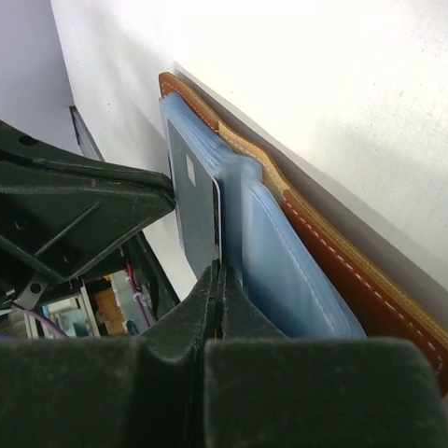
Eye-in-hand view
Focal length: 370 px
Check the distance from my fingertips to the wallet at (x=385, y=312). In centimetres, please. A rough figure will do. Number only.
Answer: 8
